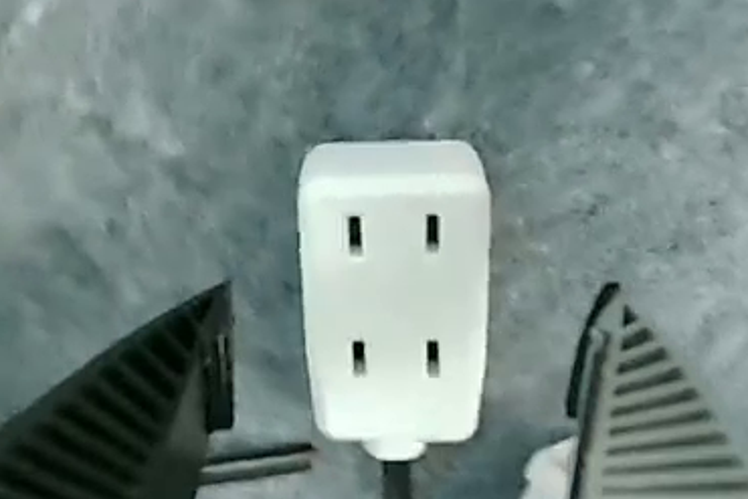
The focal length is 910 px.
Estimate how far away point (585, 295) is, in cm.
16.2
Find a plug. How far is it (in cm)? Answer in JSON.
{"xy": [393, 215], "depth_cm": 14.0}
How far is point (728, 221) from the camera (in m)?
0.156
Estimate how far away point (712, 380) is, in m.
0.165
